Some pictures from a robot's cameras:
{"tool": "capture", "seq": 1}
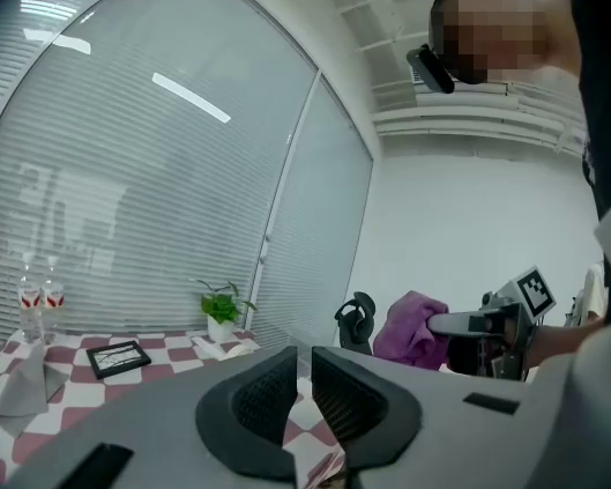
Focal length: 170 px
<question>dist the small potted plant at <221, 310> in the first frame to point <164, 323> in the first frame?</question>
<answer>Around 0.225 m.</answer>
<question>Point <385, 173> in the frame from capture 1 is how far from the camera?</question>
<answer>Around 1.859 m.</answer>
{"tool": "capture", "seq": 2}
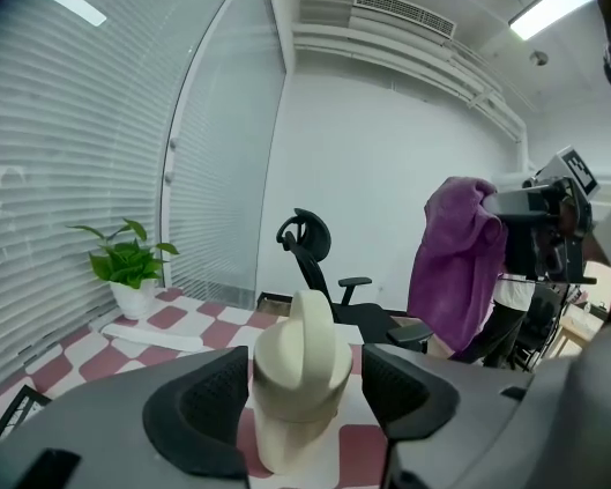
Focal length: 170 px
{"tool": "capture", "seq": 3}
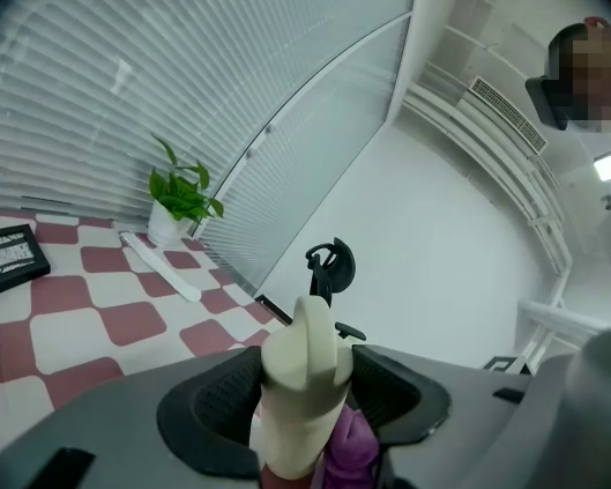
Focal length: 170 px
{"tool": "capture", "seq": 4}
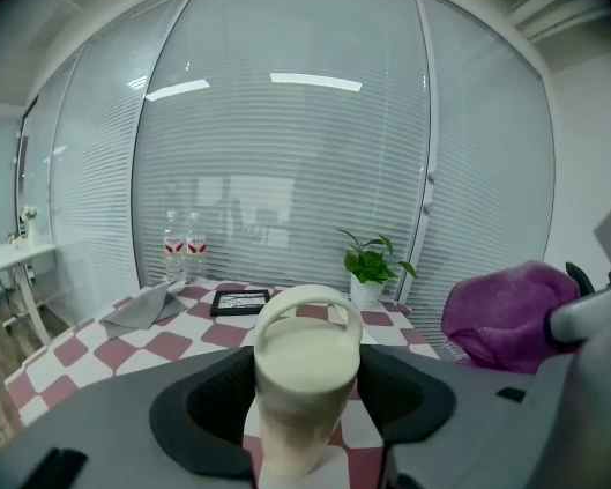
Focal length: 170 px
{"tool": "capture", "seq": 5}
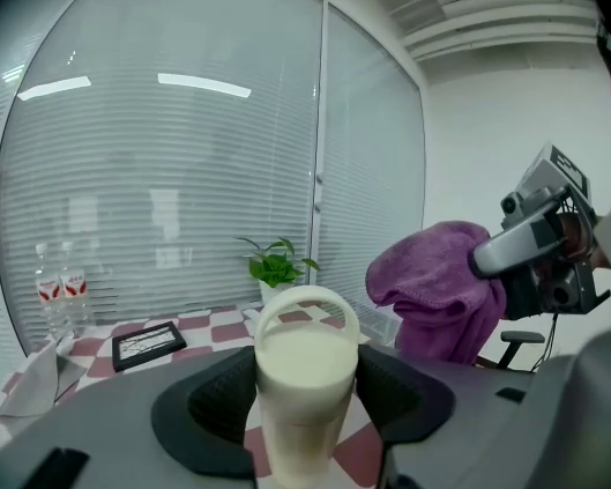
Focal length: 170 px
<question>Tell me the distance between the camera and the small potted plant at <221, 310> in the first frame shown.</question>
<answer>Around 0.551 m.</answer>
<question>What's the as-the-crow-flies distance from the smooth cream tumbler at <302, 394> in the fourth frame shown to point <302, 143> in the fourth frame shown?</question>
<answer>Around 0.598 m.</answer>
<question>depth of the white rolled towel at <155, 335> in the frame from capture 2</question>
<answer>Around 0.247 m.</answer>
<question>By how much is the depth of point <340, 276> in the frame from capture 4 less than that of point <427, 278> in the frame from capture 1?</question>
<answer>0.730 m.</answer>
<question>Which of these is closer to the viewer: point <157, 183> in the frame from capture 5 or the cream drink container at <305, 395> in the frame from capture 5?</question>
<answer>The cream drink container at <305, 395> in the frame from capture 5.</answer>
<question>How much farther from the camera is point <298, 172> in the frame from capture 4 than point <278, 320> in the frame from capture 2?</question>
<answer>0.147 m.</answer>
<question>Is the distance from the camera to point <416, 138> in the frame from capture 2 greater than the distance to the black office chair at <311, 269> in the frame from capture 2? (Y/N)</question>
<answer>Y.</answer>
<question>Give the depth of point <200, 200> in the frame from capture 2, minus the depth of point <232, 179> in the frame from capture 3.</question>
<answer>0.097 m.</answer>
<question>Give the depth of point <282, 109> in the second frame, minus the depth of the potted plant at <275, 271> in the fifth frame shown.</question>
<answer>1.000 m.</answer>
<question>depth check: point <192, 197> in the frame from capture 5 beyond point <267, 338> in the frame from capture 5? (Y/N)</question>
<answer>Y.</answer>
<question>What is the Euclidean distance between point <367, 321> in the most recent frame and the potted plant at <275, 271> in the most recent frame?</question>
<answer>Around 0.788 m.</answer>
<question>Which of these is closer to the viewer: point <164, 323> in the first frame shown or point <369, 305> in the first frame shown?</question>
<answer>Point <164, 323> in the first frame shown.</answer>
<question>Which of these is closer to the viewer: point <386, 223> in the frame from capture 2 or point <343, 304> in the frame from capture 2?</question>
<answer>Point <343, 304> in the frame from capture 2.</answer>
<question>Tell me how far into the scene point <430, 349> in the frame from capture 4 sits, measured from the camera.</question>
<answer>Around 0.298 m.</answer>
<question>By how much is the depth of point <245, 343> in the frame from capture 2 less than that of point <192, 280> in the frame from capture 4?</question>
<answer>0.219 m.</answer>
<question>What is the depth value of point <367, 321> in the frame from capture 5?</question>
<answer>Around 0.966 m.</answer>
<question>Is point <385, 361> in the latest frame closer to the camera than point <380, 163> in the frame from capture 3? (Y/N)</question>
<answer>Y.</answer>
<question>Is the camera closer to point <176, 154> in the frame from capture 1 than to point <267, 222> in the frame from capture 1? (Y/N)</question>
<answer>Y.</answer>
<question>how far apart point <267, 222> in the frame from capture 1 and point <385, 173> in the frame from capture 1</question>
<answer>Around 1.668 m.</answer>
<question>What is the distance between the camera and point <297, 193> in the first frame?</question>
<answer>Around 0.973 m.</answer>
